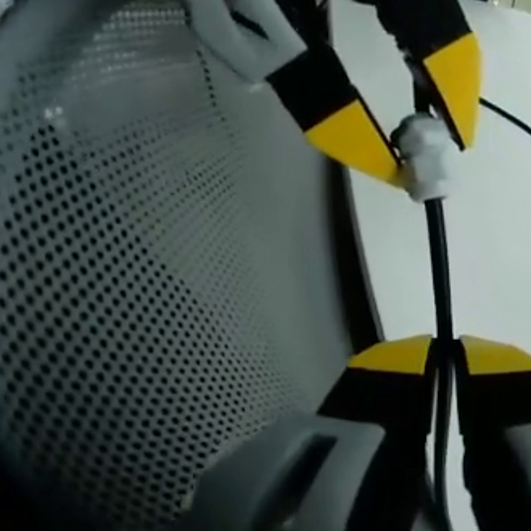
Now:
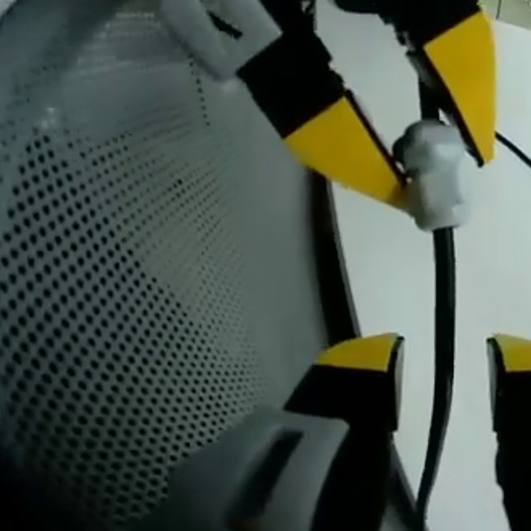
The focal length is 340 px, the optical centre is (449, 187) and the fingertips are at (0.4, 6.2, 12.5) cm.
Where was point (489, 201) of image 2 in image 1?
[505, 184]
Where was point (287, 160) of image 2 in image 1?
[301, 150]
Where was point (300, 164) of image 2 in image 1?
[314, 155]
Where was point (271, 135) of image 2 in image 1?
[292, 129]
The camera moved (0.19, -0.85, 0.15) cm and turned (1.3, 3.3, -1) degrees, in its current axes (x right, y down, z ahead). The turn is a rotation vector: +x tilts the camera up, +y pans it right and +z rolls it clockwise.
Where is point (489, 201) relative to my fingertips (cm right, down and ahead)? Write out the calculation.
In image 1: (505, 184)
Lens distortion: small
With the camera's turn undone = (505, 184) rotated by (-1.3, -3.3, 1) degrees = (485, 193)
Disparity in y = 193 - 201 = -8 px, too small to triangulate
Estimated depth ≈ 35.4 cm
Right of the camera = (x - centre x) * depth / focal length = (489 - 449) * 35.4 / 340 = 4.2 cm
Down from the camera = (y - centre y) * depth / focal length = (201 - 187) * 35.4 / 340 = 1.5 cm
From the fingertips = (right, down, depth) - fingertips = (4.2, 1.5, 35.4) - (0.4, 6.2, 12.5) = (3.8, -4.7, 22.9) cm
If I closed now, would that point be between the fingertips? no
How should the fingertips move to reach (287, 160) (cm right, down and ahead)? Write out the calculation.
In image 1: (301, 150)
Lens distortion: too large to triangulate
Estimated depth ≈ 28.2 cm
Right of the camera ≈ -14.6 cm
Down from the camera ≈ -2.5 cm
From the fingertips = (right, down, depth) - fingertips = (-14.6, -2.5, 28.2) - (0.4, 6.2, 12.5) = (-15.0, -8.7, 15.7) cm
If I closed now, would that point be between the fingertips? no
